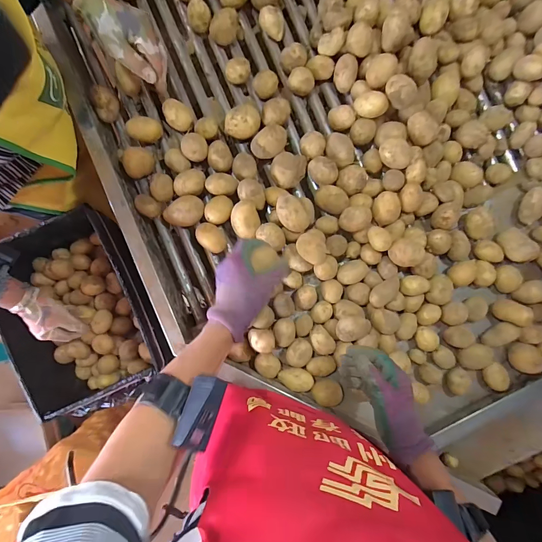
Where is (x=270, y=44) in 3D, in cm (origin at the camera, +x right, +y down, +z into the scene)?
(-0.2, -40.5, 58.3)

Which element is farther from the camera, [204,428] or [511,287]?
[511,287]

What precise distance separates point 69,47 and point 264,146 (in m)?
0.370

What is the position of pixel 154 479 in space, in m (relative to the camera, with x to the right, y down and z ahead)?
(-0.111, 0.197, 0.290)

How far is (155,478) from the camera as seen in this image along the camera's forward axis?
0.956ft

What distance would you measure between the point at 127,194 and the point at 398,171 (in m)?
0.446

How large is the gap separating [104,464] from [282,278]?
1.137ft

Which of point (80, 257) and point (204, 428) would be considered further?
point (80, 257)

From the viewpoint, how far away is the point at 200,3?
544 mm

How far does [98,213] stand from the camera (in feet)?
2.308

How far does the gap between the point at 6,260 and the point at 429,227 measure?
0.735 m

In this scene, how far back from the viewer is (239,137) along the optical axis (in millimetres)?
541

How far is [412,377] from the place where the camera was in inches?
21.96

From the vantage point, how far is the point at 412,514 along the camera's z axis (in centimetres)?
24.1

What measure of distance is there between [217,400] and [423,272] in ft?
1.310

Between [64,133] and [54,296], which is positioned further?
[54,296]

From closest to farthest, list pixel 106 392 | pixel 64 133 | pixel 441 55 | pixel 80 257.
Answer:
pixel 64 133
pixel 441 55
pixel 106 392
pixel 80 257

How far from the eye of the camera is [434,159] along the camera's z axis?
54.5 cm

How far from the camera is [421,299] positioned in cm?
53.9

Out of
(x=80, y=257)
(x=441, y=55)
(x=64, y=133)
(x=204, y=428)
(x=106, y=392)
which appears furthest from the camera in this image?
(x=80, y=257)

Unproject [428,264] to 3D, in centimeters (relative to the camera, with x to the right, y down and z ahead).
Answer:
(25.9, -1.0, 53.3)

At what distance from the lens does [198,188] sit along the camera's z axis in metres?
0.529

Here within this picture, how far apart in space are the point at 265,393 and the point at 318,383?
10.5 centimetres
